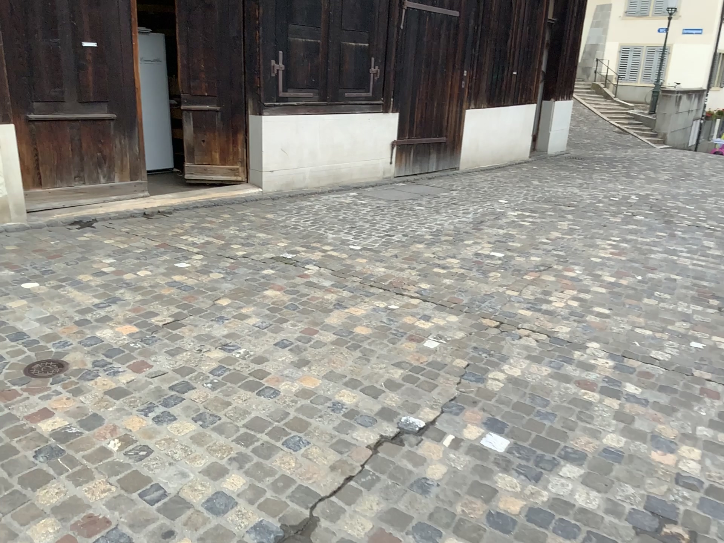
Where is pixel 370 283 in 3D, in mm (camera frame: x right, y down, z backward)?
(97, 74, -4070)

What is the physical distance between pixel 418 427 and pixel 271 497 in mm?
695

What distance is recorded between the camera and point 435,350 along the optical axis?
312 centimetres

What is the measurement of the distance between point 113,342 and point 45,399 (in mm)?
559

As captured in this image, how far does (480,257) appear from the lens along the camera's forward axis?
4781 millimetres

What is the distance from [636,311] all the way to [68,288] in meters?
3.48

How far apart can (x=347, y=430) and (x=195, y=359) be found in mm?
904

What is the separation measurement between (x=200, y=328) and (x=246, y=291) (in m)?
0.60

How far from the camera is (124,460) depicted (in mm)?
2154

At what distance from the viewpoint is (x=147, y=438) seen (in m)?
2.29

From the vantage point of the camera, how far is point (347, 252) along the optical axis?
15.6 ft

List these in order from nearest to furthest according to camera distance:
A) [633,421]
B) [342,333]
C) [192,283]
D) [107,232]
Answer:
1. [633,421]
2. [342,333]
3. [192,283]
4. [107,232]

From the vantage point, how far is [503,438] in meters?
2.40

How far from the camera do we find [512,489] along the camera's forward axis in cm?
212

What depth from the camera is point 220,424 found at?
2400 mm

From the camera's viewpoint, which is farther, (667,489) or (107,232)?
(107,232)

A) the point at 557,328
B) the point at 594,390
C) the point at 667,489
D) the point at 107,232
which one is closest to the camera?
the point at 667,489

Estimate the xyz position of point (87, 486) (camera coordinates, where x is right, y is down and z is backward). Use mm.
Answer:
(-894, 715, -2023)

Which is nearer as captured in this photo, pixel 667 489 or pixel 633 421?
pixel 667 489

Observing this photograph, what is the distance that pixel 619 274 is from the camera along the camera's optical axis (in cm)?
450

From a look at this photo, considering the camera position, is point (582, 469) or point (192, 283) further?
point (192, 283)

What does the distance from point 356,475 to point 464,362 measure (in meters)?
1.05

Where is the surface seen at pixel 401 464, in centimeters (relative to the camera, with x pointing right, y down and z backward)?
(17, 70, -223)
